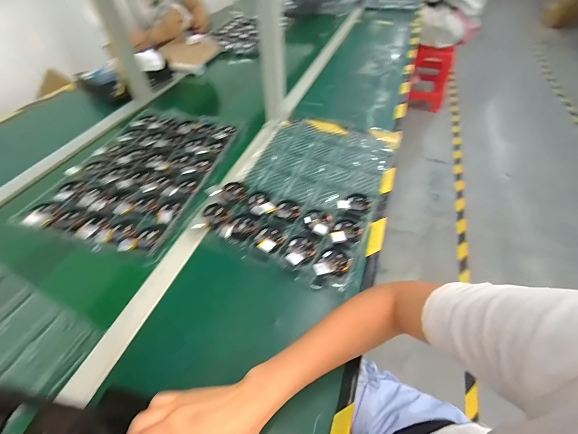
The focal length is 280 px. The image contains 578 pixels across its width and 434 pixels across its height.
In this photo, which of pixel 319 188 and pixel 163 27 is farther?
pixel 163 27

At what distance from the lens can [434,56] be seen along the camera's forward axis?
2.211 metres

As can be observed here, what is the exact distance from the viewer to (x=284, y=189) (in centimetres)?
56.5

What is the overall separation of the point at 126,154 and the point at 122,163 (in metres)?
0.030

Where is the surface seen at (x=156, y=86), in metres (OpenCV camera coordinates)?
(-0.426, -0.417, 0.889)

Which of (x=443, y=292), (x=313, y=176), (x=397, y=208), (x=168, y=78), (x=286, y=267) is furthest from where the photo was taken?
(x=397, y=208)

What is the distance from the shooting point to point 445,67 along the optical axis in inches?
88.26

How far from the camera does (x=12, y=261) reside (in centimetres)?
44.4

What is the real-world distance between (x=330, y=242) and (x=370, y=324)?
15.4cm

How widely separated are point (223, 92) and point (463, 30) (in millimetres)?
1790

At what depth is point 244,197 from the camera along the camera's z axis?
1.777 ft

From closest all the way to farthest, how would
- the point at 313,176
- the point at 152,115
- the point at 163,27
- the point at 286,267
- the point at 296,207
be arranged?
the point at 286,267 → the point at 296,207 → the point at 313,176 → the point at 152,115 → the point at 163,27

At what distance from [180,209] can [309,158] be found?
0.966 ft

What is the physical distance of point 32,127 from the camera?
987mm

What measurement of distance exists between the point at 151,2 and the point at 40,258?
3.791ft

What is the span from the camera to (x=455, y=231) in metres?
1.459

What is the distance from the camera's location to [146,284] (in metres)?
0.442

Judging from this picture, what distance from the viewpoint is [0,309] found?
41.1cm

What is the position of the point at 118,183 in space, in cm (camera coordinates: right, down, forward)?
(-35.0, -6.9, 57.1)

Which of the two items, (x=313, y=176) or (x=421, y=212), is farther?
(x=421, y=212)

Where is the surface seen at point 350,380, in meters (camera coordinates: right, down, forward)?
(0.077, 0.206, 0.350)

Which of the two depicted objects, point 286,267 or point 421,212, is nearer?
point 286,267

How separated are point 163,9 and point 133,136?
2.597ft
